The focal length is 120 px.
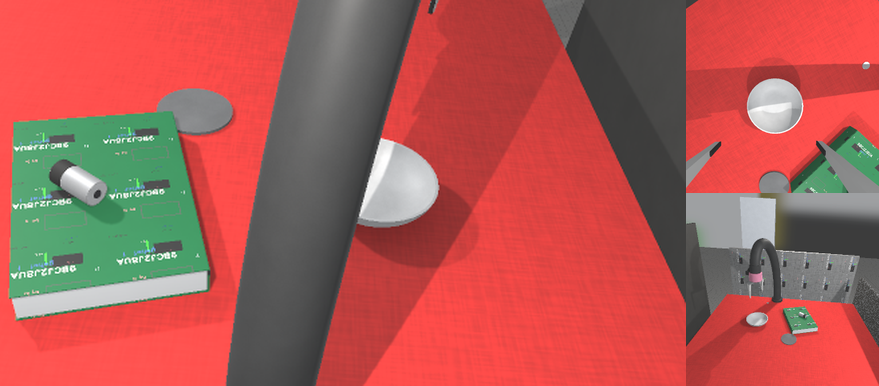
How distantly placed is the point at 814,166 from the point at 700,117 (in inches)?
13.66

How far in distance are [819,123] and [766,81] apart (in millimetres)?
190

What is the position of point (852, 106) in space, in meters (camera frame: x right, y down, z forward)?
(0.188, 0.027, 0.335)

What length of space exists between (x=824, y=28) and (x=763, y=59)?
17.1 cm

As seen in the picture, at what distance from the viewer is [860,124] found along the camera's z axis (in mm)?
343

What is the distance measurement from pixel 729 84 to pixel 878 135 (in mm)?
438

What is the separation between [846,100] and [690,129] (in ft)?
1.464

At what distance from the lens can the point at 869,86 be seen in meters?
0.331

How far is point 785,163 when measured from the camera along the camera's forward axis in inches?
13.59

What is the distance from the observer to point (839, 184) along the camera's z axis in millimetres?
327

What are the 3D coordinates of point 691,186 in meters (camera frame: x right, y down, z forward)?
(-0.281, 0.276, 0.338)

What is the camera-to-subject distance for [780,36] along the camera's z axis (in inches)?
11.88

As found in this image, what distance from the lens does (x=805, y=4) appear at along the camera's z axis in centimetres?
29.6

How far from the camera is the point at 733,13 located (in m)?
0.288

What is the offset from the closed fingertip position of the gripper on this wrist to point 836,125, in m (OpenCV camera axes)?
(0.163, 0.033, 0.222)

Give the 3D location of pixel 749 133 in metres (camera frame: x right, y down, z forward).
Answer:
(-0.095, 0.106, 0.328)

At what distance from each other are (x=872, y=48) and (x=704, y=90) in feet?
1.498

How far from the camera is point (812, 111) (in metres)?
0.331

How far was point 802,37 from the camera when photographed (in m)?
0.306
